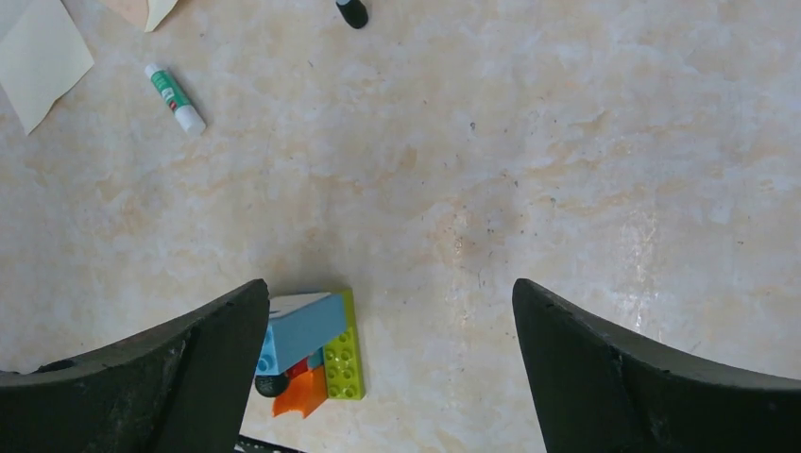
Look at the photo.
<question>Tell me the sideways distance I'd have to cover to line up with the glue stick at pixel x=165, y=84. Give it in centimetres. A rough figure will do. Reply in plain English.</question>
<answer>The left/right gap between the gripper fingers and the glue stick at pixel x=165, y=84 measures 22 cm to the left.</answer>
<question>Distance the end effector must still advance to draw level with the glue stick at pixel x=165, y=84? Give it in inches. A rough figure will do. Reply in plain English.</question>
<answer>The axial distance from the jaws to the glue stick at pixel x=165, y=84 is 11 in.</answer>
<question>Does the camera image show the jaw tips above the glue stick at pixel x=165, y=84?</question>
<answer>No.</answer>
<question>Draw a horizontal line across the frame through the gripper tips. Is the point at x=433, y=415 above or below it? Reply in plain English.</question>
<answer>The point at x=433, y=415 appears below the gripper tips in the frame.</answer>
